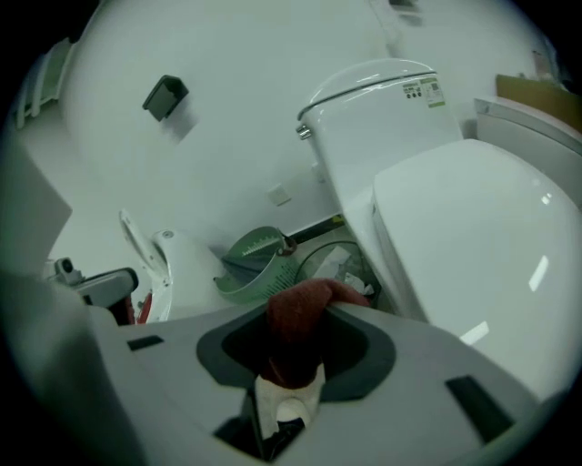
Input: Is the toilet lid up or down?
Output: It is down.
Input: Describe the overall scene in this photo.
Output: This is a fisheye view of a bathroom with pale walls and a white toilet on the right. A green basket and a see-through bin with some white stuff inside stand on the floor near the wall, with a white container to their left. In the foreground, a grey gripper is holding a reddish-brown cloth.
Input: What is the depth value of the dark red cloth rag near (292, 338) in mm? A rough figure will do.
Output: Roughly 85mm
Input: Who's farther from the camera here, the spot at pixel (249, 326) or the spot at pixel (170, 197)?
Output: The spot at pixel (170, 197)
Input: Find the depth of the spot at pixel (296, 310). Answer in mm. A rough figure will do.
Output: Roughly 84mm
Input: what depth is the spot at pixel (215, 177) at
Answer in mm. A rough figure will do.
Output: Roughly 602mm
